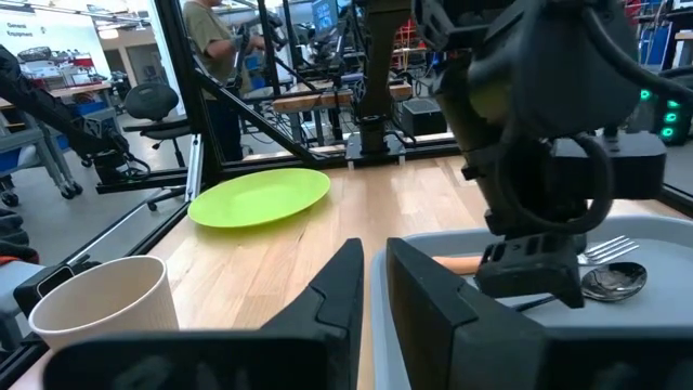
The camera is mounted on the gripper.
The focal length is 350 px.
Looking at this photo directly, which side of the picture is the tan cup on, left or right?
left
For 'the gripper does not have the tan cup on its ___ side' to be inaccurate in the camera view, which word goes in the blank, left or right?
left
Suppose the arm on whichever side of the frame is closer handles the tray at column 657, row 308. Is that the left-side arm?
no
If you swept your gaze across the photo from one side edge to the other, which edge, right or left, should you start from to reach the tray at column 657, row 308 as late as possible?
left
